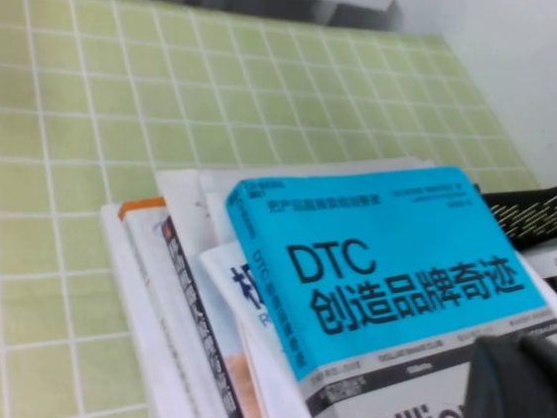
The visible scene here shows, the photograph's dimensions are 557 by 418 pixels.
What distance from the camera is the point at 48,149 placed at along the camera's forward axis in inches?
17.09

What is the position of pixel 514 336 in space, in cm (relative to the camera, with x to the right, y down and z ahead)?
(12.7, 6.8, 32.6)

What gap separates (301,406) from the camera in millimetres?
274

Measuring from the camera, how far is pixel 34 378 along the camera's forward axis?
342 millimetres

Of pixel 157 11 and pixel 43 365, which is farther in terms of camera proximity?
pixel 157 11

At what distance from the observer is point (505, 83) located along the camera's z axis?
70.1 centimetres

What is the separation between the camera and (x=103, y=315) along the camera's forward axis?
0.38 m

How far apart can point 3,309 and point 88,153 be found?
0.14 m

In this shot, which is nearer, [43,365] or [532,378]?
[532,378]

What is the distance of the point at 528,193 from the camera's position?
0.48 metres

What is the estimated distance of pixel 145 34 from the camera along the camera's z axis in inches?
21.43

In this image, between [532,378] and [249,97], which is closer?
[532,378]

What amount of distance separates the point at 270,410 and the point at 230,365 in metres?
0.03

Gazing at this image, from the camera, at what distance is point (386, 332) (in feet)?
0.96

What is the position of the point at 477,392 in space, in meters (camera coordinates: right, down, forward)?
(0.036, 0.033, 0.110)

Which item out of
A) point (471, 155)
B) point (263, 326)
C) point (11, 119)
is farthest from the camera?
point (471, 155)

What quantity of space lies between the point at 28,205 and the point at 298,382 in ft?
0.76

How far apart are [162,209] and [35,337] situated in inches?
4.44

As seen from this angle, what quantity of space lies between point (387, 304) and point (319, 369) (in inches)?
2.28

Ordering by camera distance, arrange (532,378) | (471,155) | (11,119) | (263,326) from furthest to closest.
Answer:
(471,155)
(11,119)
(263,326)
(532,378)

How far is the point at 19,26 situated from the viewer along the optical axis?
19.37 inches

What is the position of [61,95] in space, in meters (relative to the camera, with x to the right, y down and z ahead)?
(-0.169, -0.088, 0.466)

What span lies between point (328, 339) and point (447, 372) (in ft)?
0.21
